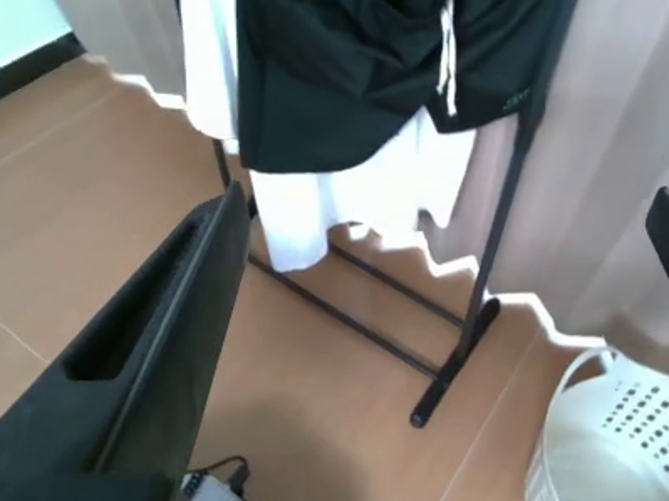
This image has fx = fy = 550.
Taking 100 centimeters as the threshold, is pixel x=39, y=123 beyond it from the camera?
Yes.
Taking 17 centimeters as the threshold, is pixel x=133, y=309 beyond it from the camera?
No.
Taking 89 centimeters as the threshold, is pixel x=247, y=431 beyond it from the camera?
Yes.
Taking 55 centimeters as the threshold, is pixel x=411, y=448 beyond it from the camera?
Yes.
